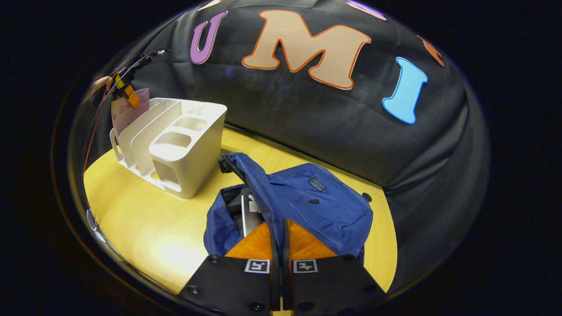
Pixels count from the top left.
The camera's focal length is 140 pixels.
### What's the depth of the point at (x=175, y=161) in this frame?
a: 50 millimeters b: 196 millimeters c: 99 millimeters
b: 196 millimeters

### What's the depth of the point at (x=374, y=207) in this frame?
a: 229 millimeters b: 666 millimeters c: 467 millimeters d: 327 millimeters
c: 467 millimeters

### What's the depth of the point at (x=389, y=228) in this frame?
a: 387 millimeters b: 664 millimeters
a: 387 millimeters

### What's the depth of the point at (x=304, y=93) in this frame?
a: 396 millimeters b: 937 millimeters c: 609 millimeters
a: 396 millimeters

